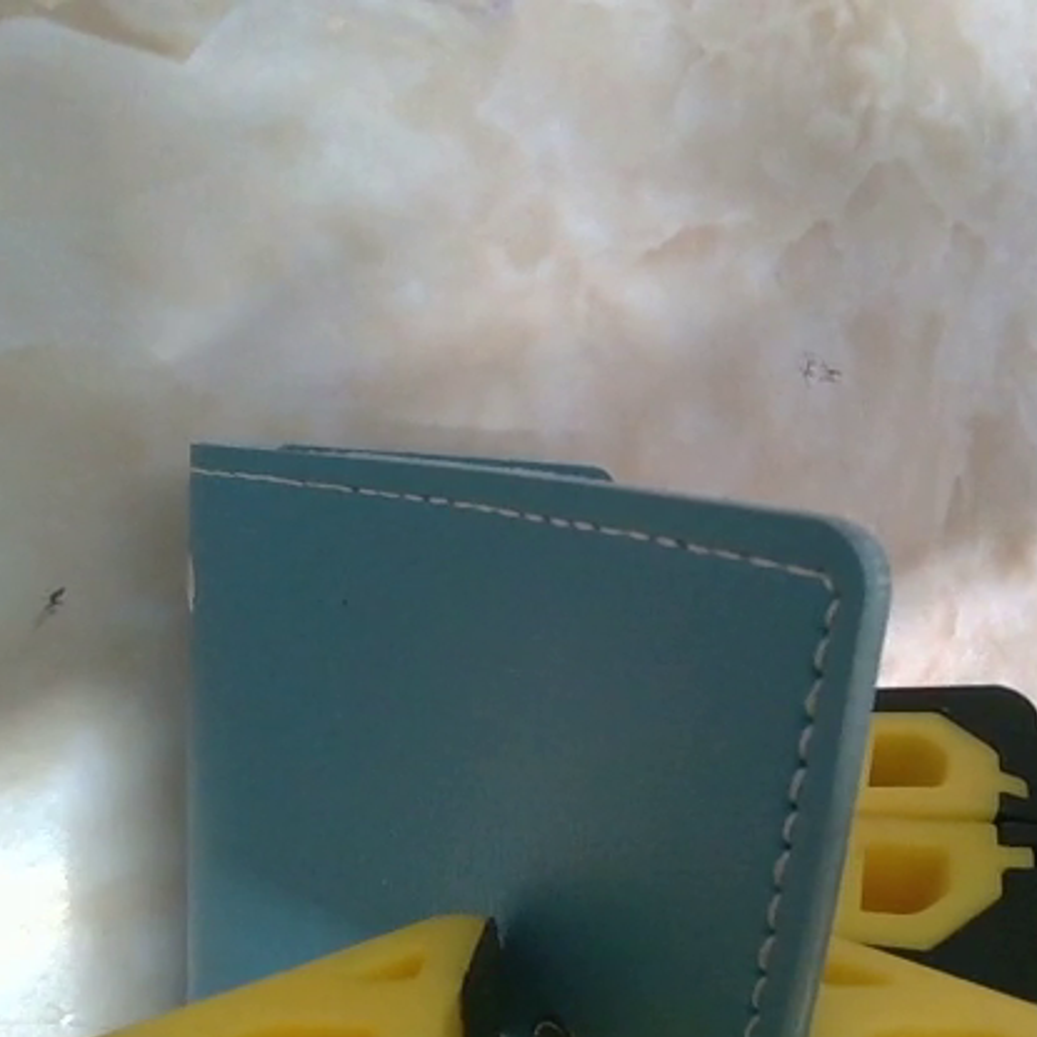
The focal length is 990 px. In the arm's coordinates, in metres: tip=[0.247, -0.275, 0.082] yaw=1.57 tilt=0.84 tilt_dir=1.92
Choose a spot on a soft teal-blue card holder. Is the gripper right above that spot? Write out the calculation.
Soft teal-blue card holder: pixel (555, 700)
Going straight down, the gripper lands at: (276, 781)
Gap right in the picture ~ -0.009 m, after correcting for the viewing angle (in raw pixels, the point is right of the landing spot)
Gap up in the picture ~ 0.028 m
Picture right, in the arm's axes = (cos(yaw), sin(yaw)) = (cos(1.57), sin(1.57)) = (0.001, 1.000)
Picture up, in the arm's axes = (-sin(yaw), cos(yaw)) = (-1.000, 0.001)
Move = gap right * picture right + gap up * picture up = -0.009 * (0.001, 1.000) + 0.028 * (-1.000, 0.001) = (-0.028, -0.009) m
New position = tip + move = (0.247, -0.275) + (-0.028, -0.009) = (0.219, -0.284) m
Distance to move = sqrt((-0.028)**2 + (-0.009)**2) = 0.029 m
Lined up (within 0.02 m)? 0.029 >= 0.02, so no
